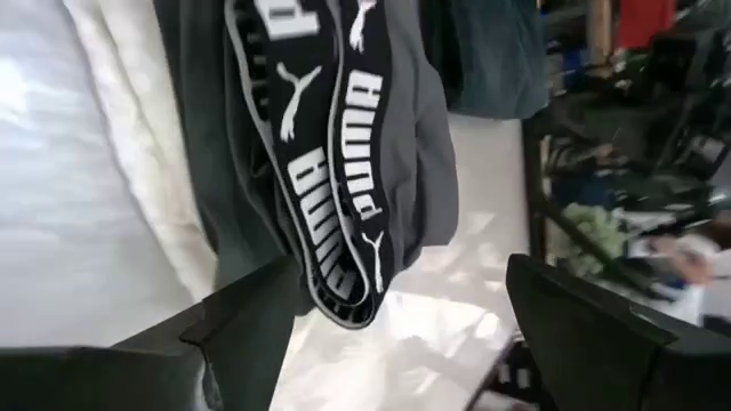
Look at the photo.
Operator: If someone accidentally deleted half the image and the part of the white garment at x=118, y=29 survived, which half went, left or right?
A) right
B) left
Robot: A
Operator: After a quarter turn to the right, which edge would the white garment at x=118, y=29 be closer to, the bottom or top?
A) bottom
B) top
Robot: B
